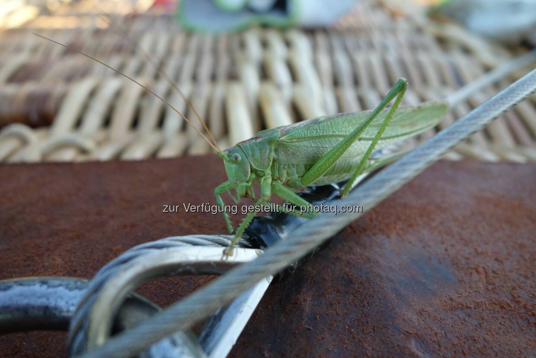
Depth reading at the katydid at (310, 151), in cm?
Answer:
That's 10.9 cm.
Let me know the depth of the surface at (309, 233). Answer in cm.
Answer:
7.1 cm.
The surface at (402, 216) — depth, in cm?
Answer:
The surface at (402, 216) sits about 11.4 cm away.
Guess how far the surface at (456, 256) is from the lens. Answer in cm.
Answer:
Looks like 10.1 cm.
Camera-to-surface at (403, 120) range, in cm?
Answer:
12.0 cm, roughly.
